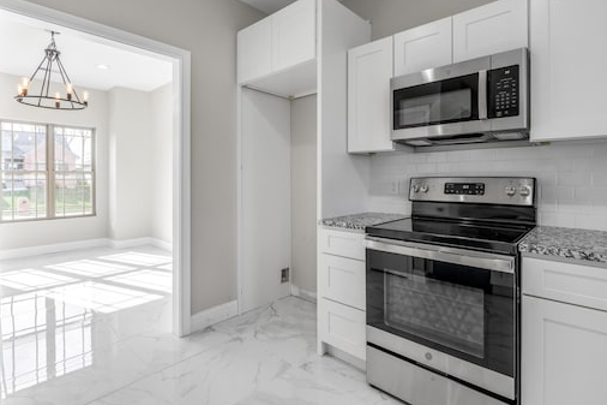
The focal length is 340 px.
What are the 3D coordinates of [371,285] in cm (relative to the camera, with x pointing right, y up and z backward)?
(40, -48, -195)

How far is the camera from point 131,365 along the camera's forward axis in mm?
2400

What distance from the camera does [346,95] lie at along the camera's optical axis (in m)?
2.49

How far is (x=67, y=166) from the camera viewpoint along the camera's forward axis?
641cm

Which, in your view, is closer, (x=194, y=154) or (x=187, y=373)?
(x=187, y=373)

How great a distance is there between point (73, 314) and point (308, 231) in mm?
2258

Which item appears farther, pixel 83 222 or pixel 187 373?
pixel 83 222

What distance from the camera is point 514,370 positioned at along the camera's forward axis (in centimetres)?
141

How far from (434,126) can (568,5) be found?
0.84 m

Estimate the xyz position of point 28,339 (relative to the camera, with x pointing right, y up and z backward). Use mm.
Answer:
(-2093, -1040, -2867)

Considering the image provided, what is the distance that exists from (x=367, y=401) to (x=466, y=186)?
4.60 ft

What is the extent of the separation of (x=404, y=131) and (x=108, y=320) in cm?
297

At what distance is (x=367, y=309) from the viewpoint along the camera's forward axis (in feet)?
6.51

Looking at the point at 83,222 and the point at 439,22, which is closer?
the point at 439,22

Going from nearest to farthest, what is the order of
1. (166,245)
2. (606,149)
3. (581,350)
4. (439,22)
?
(581,350) < (606,149) < (439,22) < (166,245)

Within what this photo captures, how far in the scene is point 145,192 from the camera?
21.8 feet

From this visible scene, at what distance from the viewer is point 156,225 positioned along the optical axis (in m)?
6.55

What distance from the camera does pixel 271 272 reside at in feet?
11.2

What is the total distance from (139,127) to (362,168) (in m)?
5.24

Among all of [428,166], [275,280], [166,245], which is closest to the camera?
[428,166]

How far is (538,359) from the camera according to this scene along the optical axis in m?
1.40

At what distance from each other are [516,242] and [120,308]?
3.46 m

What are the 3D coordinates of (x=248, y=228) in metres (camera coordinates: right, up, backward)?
(-0.49, -0.24, -3.22)
